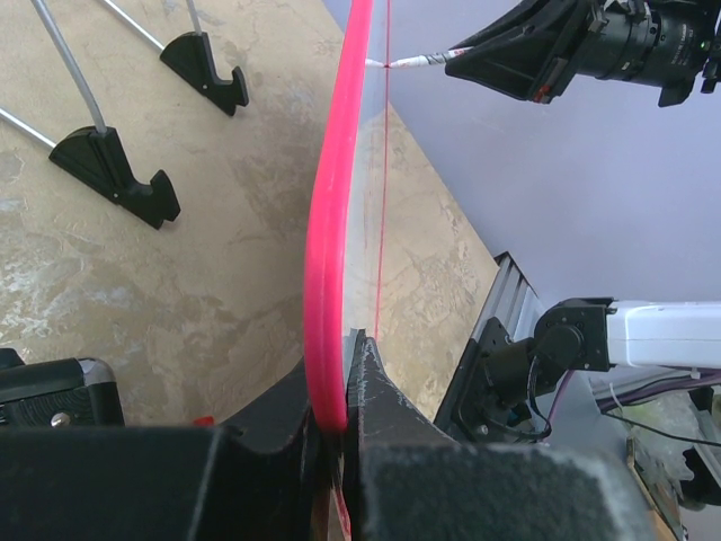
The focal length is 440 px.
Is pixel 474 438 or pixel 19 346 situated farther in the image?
pixel 474 438

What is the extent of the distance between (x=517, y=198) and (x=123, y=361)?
2.030 feet

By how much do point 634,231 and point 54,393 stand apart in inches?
28.28

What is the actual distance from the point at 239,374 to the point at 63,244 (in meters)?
0.127

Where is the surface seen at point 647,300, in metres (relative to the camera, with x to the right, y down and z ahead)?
(0.438, 0.041, 0.682)

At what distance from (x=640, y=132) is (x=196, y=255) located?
60.1cm

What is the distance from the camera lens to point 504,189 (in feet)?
2.311

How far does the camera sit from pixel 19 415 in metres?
0.147

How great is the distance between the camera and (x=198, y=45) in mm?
348

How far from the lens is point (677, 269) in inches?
25.42

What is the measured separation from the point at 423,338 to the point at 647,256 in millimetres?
424

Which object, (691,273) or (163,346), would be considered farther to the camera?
(691,273)

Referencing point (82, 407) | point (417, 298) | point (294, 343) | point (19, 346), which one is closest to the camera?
point (82, 407)

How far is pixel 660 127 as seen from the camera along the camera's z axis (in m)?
0.583

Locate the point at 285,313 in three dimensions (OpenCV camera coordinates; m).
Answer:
(-0.063, 0.031, 0.338)

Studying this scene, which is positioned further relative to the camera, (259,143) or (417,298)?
(417,298)

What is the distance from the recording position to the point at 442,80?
0.670 metres

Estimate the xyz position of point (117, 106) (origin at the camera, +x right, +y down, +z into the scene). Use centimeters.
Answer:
(-17.6, -11.8, 30.6)

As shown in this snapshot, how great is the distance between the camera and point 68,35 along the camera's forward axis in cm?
30.1

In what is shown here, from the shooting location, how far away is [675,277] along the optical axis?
65.2 centimetres

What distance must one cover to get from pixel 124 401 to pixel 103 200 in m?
0.125

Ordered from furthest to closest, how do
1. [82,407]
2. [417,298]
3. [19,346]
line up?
[417,298] → [19,346] → [82,407]

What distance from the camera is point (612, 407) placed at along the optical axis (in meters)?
0.733
